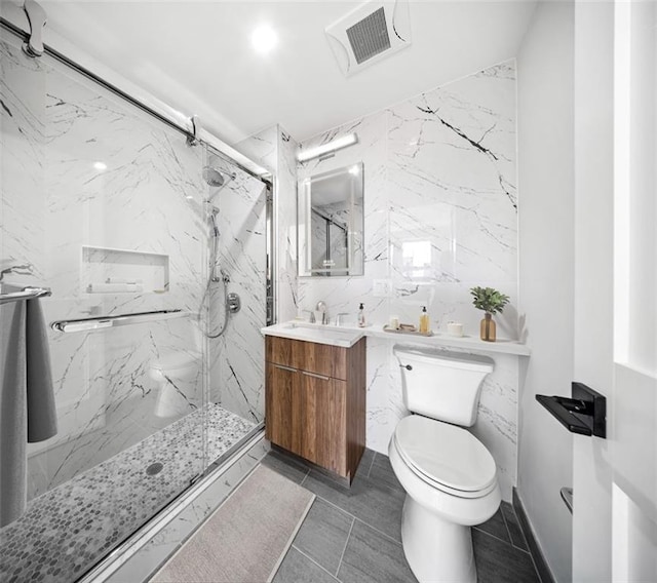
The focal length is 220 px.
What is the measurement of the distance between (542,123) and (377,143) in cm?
89

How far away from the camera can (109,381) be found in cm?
135

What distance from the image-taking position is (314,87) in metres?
1.38

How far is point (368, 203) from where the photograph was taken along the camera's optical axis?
5.17ft

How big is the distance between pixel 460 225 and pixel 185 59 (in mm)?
1771

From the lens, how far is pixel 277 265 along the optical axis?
67.0 inches

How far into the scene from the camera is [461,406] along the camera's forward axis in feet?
3.78

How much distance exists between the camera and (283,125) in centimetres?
170

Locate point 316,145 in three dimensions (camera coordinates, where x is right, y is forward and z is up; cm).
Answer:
(-9, 178, 116)

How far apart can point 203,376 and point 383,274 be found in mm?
1467

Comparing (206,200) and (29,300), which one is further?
(206,200)

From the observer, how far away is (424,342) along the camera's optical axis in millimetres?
1229

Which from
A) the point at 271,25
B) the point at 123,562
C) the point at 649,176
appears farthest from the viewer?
the point at 271,25

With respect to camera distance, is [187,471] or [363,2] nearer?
[363,2]

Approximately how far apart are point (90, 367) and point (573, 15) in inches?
104

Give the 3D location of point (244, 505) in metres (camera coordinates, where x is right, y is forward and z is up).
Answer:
(-0.44, 1.18, -1.12)

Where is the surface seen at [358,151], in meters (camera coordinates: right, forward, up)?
(0.22, 1.61, 1.00)

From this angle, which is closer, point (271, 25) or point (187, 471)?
point (271, 25)

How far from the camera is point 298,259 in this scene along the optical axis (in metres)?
1.85

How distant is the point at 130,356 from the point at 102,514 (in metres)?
0.76

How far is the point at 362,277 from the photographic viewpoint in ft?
5.23

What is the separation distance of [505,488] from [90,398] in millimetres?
2349

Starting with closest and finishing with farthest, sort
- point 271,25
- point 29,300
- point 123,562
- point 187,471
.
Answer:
point 29,300 → point 123,562 → point 271,25 → point 187,471
